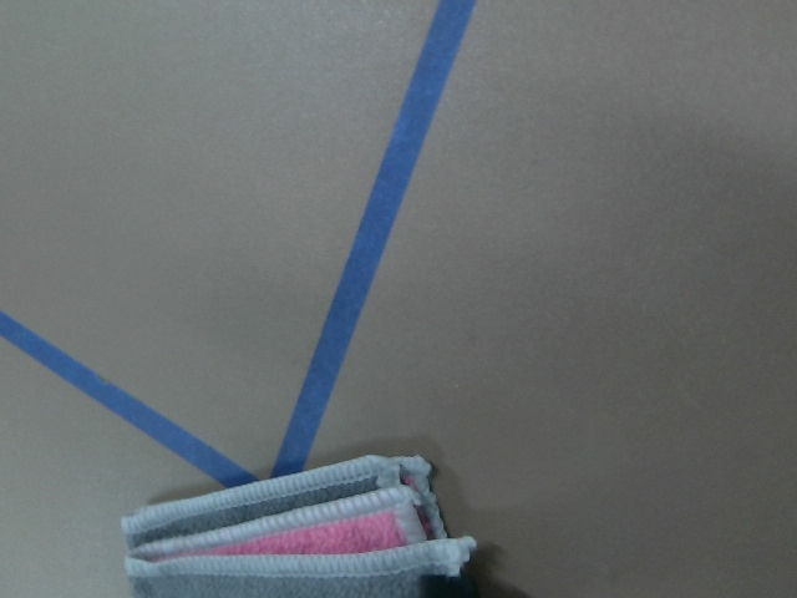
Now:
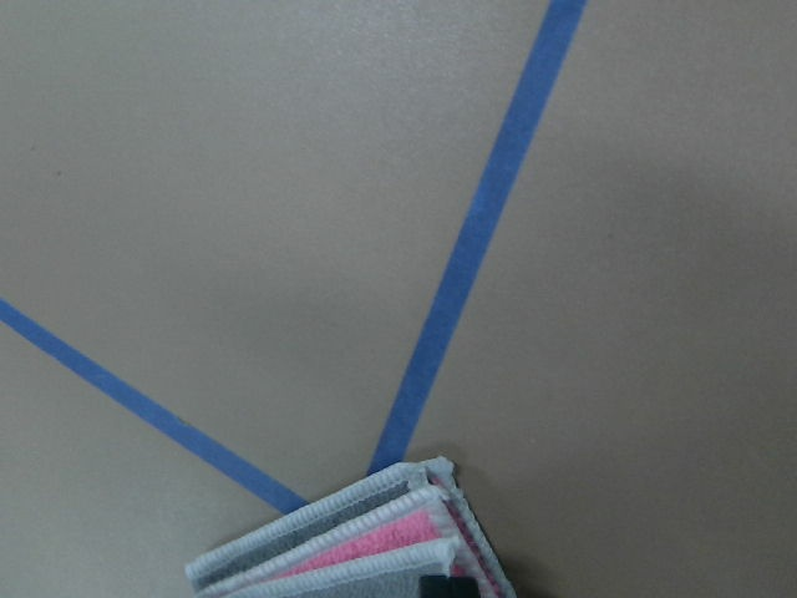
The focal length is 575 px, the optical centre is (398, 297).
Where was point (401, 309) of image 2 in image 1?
[322, 250]
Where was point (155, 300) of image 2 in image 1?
[74, 251]
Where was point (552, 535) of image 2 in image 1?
[476, 487]
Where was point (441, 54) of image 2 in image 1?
out of view
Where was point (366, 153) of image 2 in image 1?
[286, 84]
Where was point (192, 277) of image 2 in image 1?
[111, 224]
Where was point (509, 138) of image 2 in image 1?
[431, 60]
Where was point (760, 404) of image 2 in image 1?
[690, 337]
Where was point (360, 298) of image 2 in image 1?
[280, 240]
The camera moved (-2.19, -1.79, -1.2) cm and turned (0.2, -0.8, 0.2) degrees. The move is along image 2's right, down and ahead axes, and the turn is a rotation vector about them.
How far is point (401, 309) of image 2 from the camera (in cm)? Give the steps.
In image 1: (322, 250)
Lens distortion: small
Corrected for the turn = (322, 250) rotated by (-0.2, 0.8, -0.2) degrees = (330, 252)
Shift in x = 330 - 401 = -71 px
Pixels from centre = 330 - 398 = -68 px
Depth = (focal length · move right - pixels from centre · move ahead) / shift = (575 · (-2.19) - (-68) · (-1.2)) / (-71) = (-1259.25 - 81.6) / (-71) = -1340.85 / (-71) = 18.9 cm
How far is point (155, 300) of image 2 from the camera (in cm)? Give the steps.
In image 1: (74, 251)
Lens distortion: small
Corrected for the turn = (74, 251) rotated by (-0.2, 0.8, -0.2) degrees = (84, 254)
Shift in x = 84 - 155 = -71 px
Pixels from centre = 84 - 398 = -314 px
Depth = (focal length · move right - pixels from centre · move ahead) / shift = (575 · (-2.19) - (-314) · (-1.2)) / (-71) = (-1259.25 - 376.8) / (-71) = -1636.05 / (-71) = 23.0 cm
